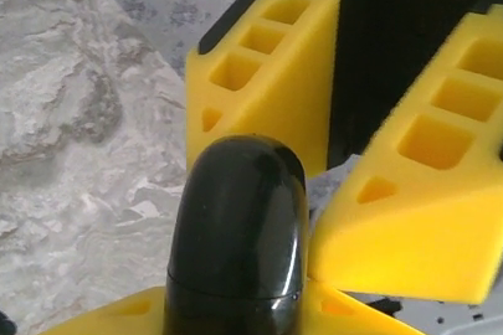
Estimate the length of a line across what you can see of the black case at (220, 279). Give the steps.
Real size ≈ 1.9 cm
Edges: (167, 275), (303, 287)
Size in the image = √((303 - 167)² + (287 - 275)²) = 137 px
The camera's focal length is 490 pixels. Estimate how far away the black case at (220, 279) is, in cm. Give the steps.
Distance from the camera = focal length × real size / size in the image = 490 × 1.9 / 137 = 6.8 cm
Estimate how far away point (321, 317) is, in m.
0.07
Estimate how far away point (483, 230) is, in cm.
8.4
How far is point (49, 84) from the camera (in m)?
0.50
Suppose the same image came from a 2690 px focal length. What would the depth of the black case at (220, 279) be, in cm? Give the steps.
Distance from the camera = focal length × real size / size in the image = 2690 × 1.9 / 137 = 37.3 cm
